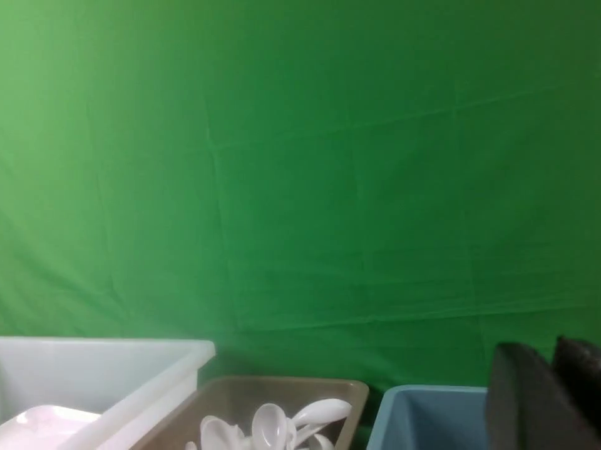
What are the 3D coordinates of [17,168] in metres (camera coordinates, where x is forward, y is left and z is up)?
(0.900, 0.429, 0.086)

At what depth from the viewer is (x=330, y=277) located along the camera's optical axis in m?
0.742

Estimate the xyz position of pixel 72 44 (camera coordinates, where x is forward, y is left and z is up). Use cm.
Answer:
(84.1, 32.4, 25.7)

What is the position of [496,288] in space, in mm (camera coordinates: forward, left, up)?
(676, -238, -77)

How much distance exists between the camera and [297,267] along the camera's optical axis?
755 mm

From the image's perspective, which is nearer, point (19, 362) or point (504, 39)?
point (504, 39)

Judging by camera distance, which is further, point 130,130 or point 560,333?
point 130,130

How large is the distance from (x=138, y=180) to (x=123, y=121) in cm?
8.6

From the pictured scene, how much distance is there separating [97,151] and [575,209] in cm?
64.8

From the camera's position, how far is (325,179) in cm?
72.8

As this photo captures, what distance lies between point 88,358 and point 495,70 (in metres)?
0.664

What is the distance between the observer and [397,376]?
0.730 meters

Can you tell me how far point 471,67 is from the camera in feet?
2.159

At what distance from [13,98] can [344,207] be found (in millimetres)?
540

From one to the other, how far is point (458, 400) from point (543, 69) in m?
0.407

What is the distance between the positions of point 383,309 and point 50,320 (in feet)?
1.714

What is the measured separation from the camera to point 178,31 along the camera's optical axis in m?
0.778

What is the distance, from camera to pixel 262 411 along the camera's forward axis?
2.198ft

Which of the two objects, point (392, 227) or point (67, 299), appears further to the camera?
point (67, 299)

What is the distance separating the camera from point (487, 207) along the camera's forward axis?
2.191ft

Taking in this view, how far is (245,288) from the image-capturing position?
0.782 metres
